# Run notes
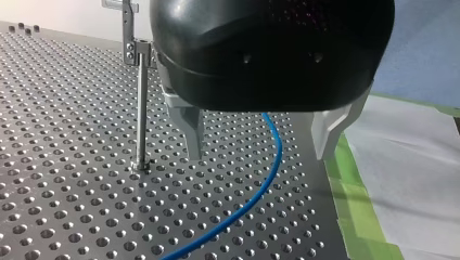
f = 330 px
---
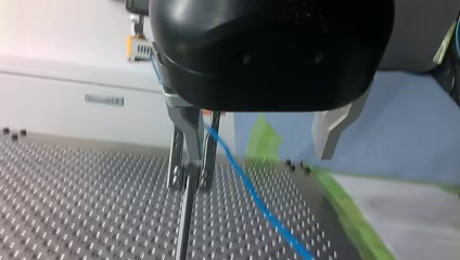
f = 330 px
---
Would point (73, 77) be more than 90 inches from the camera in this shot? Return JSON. {"answer": false}
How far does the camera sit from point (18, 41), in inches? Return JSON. {"answer_in": 48}
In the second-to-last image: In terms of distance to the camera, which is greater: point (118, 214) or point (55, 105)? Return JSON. {"answer": "point (55, 105)"}
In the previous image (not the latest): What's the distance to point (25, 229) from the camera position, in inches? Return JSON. {"answer_in": 10}
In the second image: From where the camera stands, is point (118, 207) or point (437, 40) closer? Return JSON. {"answer": "point (118, 207)"}
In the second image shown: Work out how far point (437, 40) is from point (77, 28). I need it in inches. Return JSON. {"answer_in": 48}
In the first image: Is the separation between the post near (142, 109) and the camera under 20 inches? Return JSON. {"answer": true}
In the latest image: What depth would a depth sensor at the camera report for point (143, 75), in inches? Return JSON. {"answer_in": 47}
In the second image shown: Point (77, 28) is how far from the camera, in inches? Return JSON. {"answer_in": 48}
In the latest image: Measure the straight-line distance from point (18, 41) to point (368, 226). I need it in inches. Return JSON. {"answer_in": 52}
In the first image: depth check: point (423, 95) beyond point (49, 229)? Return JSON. {"answer": true}
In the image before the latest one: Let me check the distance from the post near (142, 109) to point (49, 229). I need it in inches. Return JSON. {"answer_in": 5}
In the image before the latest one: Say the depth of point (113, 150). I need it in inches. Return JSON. {"answer_in": 14}
